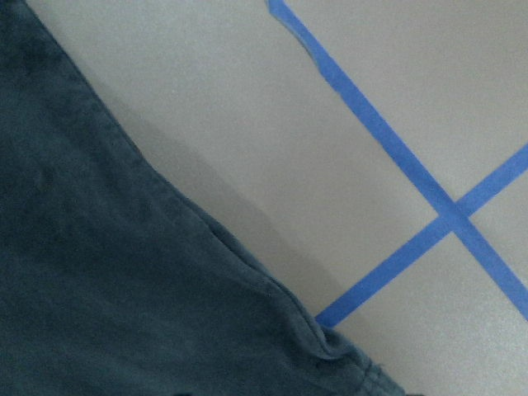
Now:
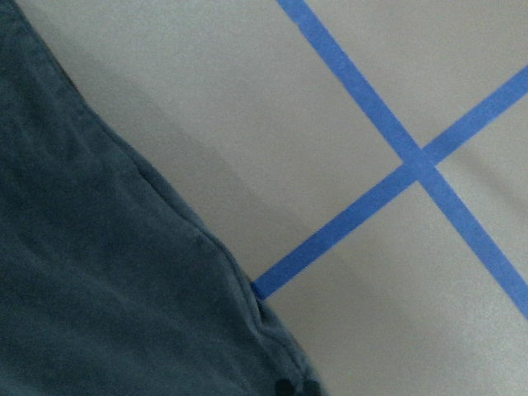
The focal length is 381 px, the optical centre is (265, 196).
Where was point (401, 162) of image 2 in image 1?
[437, 214]
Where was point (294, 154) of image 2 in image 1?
[340, 209]
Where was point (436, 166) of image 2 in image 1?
[468, 217]
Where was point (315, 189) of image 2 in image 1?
[360, 240]
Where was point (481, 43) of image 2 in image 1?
[506, 106]
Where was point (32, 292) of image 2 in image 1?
[107, 340]
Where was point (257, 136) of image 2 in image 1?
[306, 193]
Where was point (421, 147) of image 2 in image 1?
[454, 201]
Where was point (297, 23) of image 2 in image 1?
[339, 92]
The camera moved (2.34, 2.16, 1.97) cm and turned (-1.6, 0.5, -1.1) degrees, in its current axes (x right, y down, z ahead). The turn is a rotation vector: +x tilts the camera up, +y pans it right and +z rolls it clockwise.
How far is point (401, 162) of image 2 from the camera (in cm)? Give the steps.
Match in image 1: (437, 214)
Lens distortion: small
Without the rotation = (437, 214) rotated by (1.6, -0.5, 1.1) degrees = (433, 207)
Disparity in y = 207 - 162 = 45 px
Pixels from centre = 207 - 196 = 11 px
Depth = (focal length * move down - pixels from centre * move ahead) / disparity = (381 * 2.16 - 11 * 1.97) / 45 = (822.96 - 21.67) / 45 = 801.29 / 45 = 17.8 cm
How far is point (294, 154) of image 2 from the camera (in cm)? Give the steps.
Match in image 1: (340, 209)
Lens distortion: small
Without the rotation = (340, 209) rotated by (1.6, -0.5, 1.1) degrees = (336, 200)
Disparity in y = 200 - 154 = 46 px
Pixels from centre = 200 - 196 = 4 px
Depth = (focal length * move down - pixels from centre * move ahead) / disparity = (381 * 2.16 - 4 * 1.97) / 46 = (822.96 - 7.88) / 46 = 815.08 / 46 = 17.7 cm
